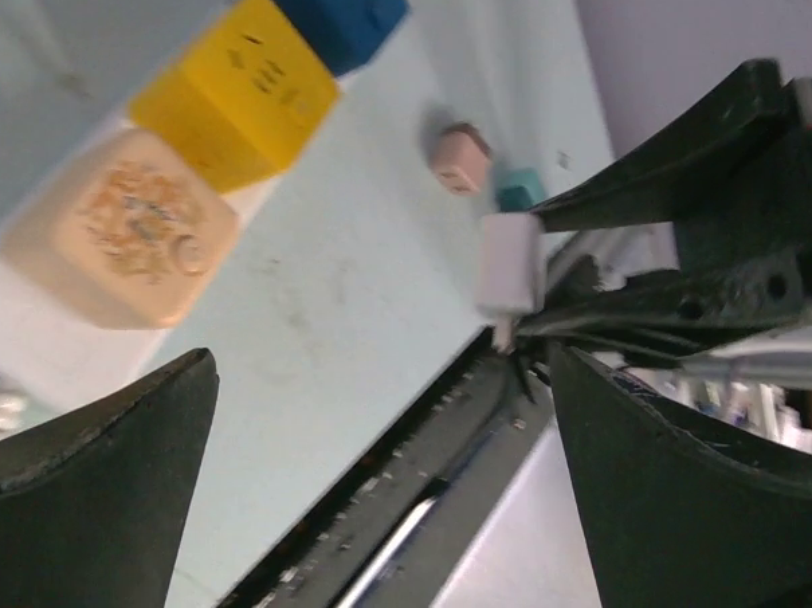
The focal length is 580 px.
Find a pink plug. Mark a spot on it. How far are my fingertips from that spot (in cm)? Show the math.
Where the fingertips would meet: at (382, 356), depth ≈ 14.9 cm
Pink plug: at (461, 161), depth ≈ 45.5 cm
Ahead = object depth - fingertip depth = 45.5 - 14.9 = 30.6 cm
Right of the fingertips ≈ 5.7 cm
Down from the fingertips ≈ -11.7 cm
Straight-line distance = √(ahead² + right² + down²) = √(30.6² + 5.7² + (-11.7)²) = 33.3 cm
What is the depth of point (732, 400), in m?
1.027
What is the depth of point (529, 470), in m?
0.546
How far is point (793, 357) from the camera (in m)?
0.780
